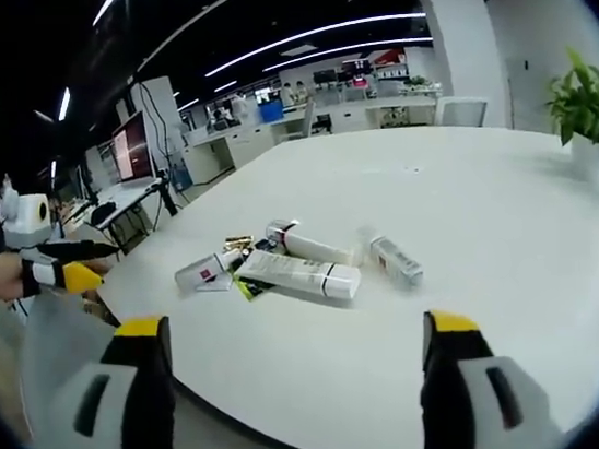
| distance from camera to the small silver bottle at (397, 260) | 0.26 metres |
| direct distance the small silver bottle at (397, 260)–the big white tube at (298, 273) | 0.13 metres |
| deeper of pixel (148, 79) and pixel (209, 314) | pixel (148, 79) |
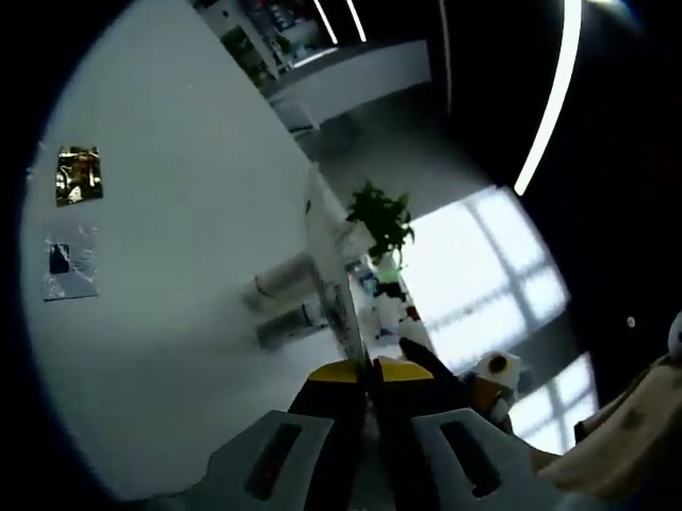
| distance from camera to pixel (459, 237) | 2.31 metres |
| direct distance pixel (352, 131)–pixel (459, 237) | 2.18 metres |
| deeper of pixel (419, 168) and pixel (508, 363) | pixel (419, 168) |
